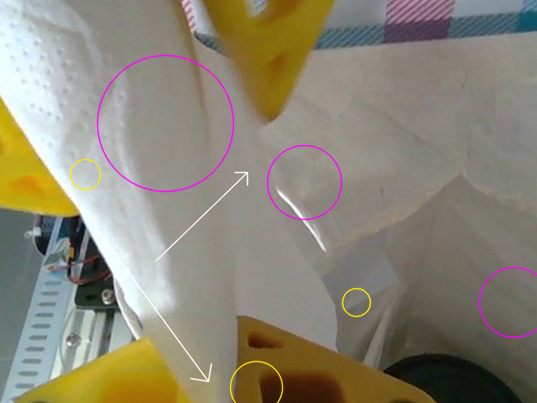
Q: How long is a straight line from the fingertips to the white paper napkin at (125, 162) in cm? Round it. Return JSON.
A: {"answer_cm": 5}
